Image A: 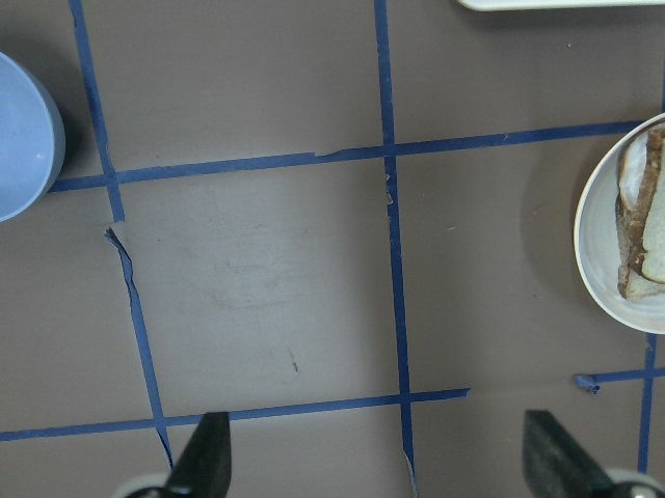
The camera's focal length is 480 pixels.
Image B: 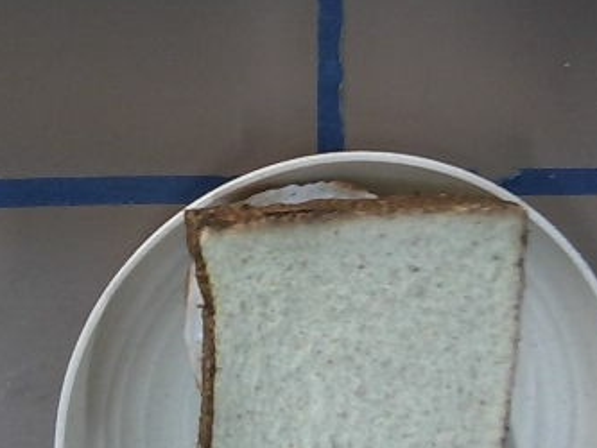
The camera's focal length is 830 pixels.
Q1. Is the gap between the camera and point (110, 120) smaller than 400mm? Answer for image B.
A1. Yes

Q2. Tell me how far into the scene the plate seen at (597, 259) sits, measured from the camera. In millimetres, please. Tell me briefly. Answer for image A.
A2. The plate seen at (597, 259) has a depth from the camera of 427mm.

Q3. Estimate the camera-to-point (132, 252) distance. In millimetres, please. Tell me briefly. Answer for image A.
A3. Looking through the camera, point (132, 252) is about 428mm away.

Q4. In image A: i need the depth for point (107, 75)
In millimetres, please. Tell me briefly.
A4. The distance from the camera to point (107, 75) is 392mm.

